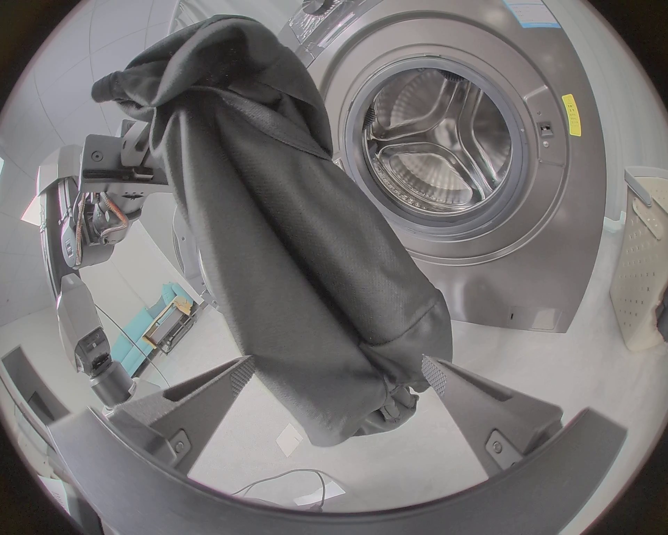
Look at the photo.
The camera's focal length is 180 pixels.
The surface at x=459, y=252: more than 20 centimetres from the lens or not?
Yep
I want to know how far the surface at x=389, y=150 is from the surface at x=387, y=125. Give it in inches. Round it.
Around 3 inches
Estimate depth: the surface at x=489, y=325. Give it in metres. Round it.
Around 0.38 metres
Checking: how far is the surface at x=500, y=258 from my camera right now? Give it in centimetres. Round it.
Around 27 centimetres
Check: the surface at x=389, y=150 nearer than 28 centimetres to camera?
Nope
